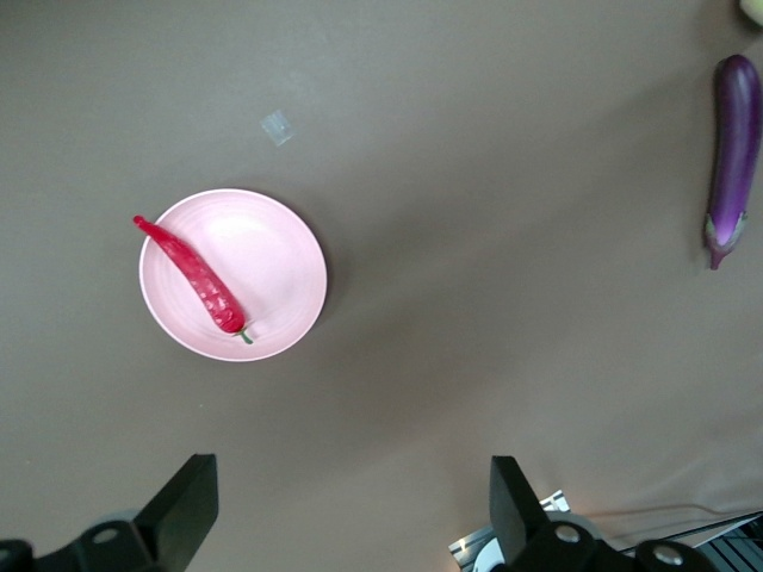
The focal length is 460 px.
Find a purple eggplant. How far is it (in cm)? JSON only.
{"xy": [737, 82], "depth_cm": 50.3}
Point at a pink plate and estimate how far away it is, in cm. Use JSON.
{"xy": [253, 241], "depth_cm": 51.2}
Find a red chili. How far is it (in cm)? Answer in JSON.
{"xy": [221, 304], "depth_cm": 50.7}
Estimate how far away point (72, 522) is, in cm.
61.1
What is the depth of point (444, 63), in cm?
48.4
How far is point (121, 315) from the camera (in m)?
0.53
